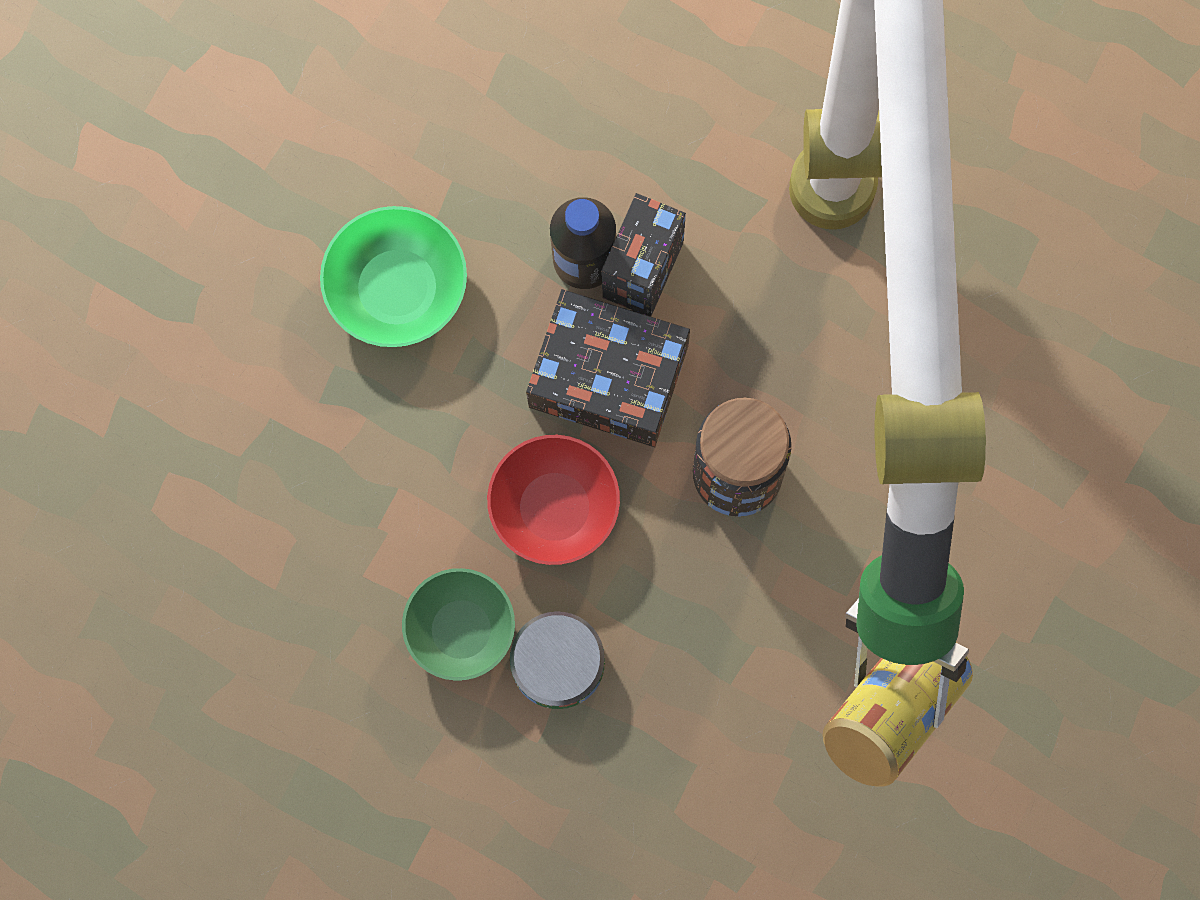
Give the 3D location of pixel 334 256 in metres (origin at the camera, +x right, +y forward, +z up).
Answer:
(-0.248, 2.131, 0.181)

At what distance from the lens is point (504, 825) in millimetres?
2043

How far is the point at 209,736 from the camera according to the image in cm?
206.4

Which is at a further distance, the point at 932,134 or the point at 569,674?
the point at 569,674

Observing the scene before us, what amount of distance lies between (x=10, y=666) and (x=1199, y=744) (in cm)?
107.9

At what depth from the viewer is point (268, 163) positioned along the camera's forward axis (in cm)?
218.3

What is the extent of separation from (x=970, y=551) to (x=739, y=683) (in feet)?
0.81

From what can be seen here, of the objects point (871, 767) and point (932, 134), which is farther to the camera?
point (871, 767)

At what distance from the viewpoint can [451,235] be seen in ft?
6.97

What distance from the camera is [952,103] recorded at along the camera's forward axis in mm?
2188

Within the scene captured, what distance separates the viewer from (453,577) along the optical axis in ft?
6.78

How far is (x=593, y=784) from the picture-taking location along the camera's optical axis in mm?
2050

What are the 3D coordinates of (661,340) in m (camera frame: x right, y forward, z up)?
(0.056, 2.076, 0.100)

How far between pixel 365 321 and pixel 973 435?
777 millimetres

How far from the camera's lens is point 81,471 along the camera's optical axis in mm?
2119

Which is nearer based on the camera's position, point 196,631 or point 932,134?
point 932,134

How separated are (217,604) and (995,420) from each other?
2.421 ft
